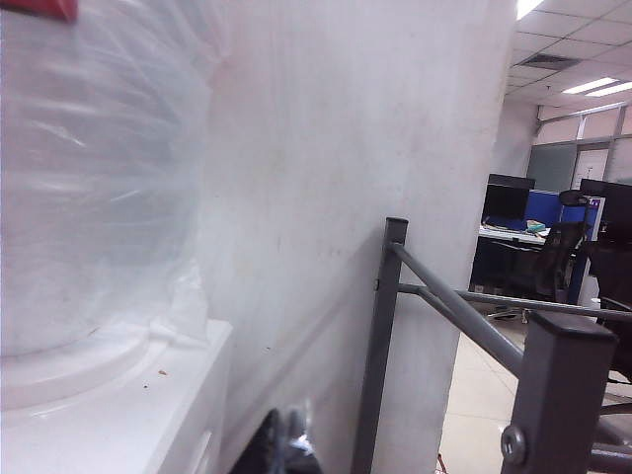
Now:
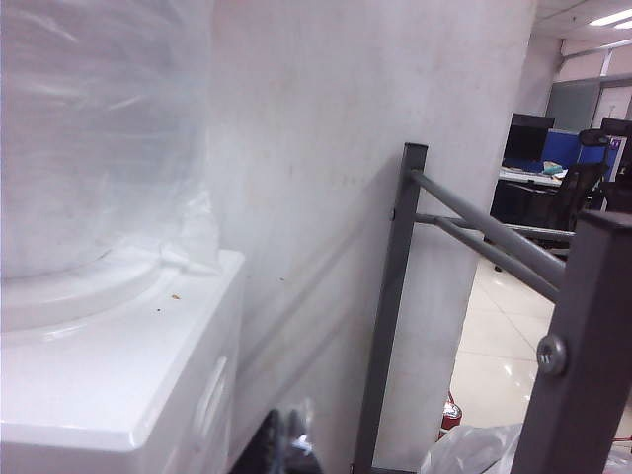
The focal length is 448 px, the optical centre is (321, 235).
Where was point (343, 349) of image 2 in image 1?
[329, 419]
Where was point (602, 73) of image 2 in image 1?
[578, 137]
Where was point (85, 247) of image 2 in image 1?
[78, 327]
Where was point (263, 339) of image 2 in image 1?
[248, 410]
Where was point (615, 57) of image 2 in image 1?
[589, 122]
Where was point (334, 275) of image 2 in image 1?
[320, 343]
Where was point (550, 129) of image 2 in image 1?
[531, 190]
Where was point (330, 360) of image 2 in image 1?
[316, 432]
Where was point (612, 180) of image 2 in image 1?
[594, 239]
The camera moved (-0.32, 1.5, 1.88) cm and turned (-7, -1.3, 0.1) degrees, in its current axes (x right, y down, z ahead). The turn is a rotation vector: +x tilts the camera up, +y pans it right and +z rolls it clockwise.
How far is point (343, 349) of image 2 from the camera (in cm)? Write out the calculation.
Same point in image 1: (329, 419)
Lens distortion: small
With the camera's turn undone = (329, 419) rotated by (7, 1.3, -0.1) degrees = (339, 358)
Disparity in y = 358 - 349 = 9 px, too small to triangulate
Estimated depth ≈ 51.4 cm
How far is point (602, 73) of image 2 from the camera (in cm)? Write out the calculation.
Same point in image 1: (578, 137)
Lens distortion: small
With the camera's turn undone = (578, 137) rotated by (7, 1.3, -0.1) degrees = (601, 75)
Disparity in y = 75 - 73 = 2 px, too small to triangulate
Estimated depth ≈ 468.6 cm
